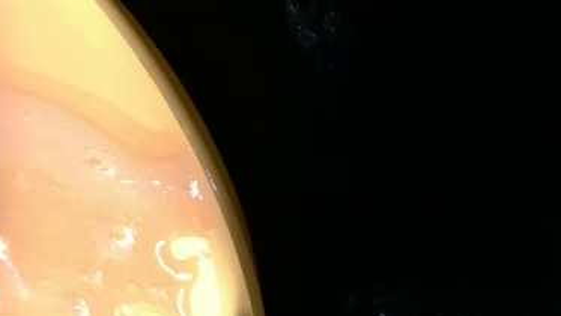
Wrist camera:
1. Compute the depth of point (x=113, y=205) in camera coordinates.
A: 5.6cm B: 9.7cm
B
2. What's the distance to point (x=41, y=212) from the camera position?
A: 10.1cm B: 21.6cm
A
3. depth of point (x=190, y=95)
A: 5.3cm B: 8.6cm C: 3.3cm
B
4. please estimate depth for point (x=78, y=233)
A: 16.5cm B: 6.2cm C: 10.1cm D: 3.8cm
C
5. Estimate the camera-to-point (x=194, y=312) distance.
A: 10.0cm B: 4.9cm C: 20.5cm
A
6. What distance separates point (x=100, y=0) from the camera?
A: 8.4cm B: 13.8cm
A
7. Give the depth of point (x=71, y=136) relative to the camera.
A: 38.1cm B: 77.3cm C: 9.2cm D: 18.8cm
C
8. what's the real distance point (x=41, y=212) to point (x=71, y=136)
2.1cm
